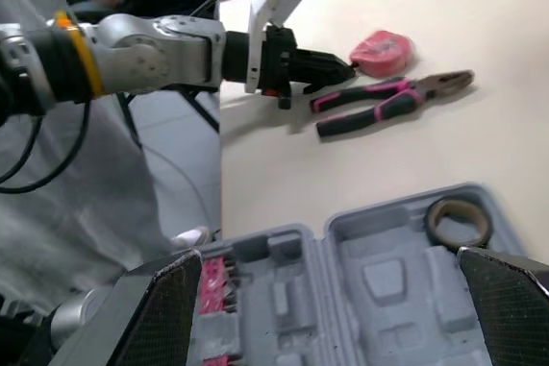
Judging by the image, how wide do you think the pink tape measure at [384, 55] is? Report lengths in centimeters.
I'd estimate 5.7 centimeters.

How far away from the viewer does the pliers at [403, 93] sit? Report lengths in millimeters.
The camera is 349 millimeters from the pliers at [403, 93].

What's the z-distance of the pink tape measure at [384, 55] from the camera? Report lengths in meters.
The camera is 0.394 meters from the pink tape measure at [384, 55].

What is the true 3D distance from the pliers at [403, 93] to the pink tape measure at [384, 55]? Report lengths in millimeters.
I'd say 74 millimeters.

